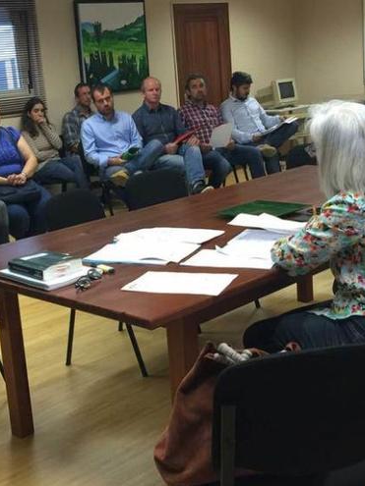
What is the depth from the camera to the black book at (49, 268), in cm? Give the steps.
Edge pixels: (8, 269), (81, 259)
Real size across the line of sight ≈ 22.5 cm
Size in pixels = sqrt((81 - 8)^2 + (269 - 259)^2) = 74 px
Focal length ≈ 710 px
Distance = focal length * real size / size in pixels = 710 * 22.5 / 74 = 215.9 cm
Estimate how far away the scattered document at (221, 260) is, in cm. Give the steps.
Edge pixels: (186, 259), (272, 264)
Real size across the line of sight ≈ 26.8 cm
Size in pixels = sqrt((272 - 186)^2 + (264 - 259)^2) = 86 px
Distance = focal length * real size / size in pixels = 710 * 26.8 / 86 = 221.3 cm
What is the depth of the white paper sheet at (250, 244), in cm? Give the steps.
Edge pixels: (216, 249), (285, 235)
Real size across the line of sight ≈ 22.8 cm
Size in pixels = sqrt((285 - 216)^2 + (249 - 235)^2) = 70 px
Distance = focal length * real size / size in pixels = 710 * 22.8 / 70 = 231.3 cm
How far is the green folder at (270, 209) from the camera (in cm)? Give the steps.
Edge pixels: (222, 210), (310, 208)
Real size across the line of sight ≈ 35.3 cm
Size in pixels = sqrt((310 - 222)^2 + (210 - 208)^2) = 88 px
Distance = focal length * real size / size in pixels = 710 * 35.3 / 88 = 284.8 cm
